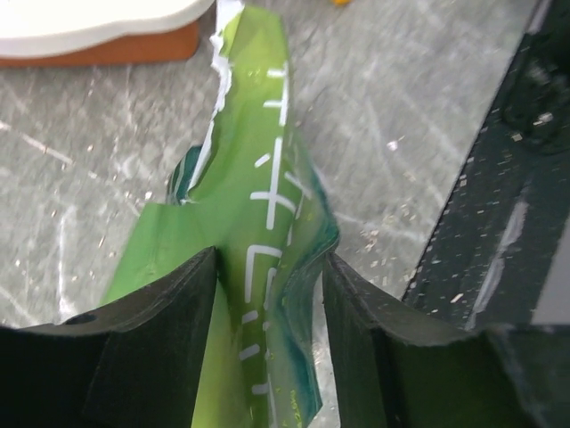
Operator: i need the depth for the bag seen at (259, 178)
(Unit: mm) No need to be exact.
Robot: 147 millimetres
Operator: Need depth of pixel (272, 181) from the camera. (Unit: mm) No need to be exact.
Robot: 146 millimetres
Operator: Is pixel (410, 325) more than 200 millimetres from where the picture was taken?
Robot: no
